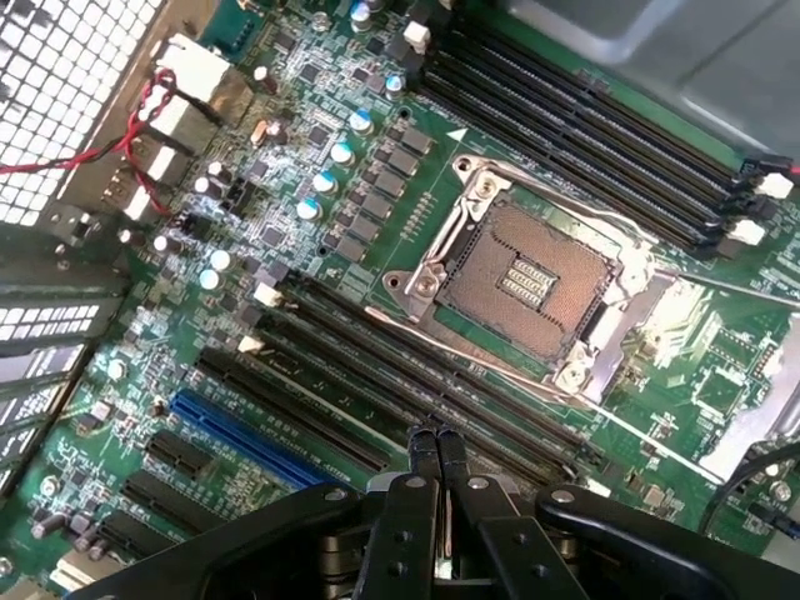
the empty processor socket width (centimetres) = 5.9
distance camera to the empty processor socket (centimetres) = 20.2
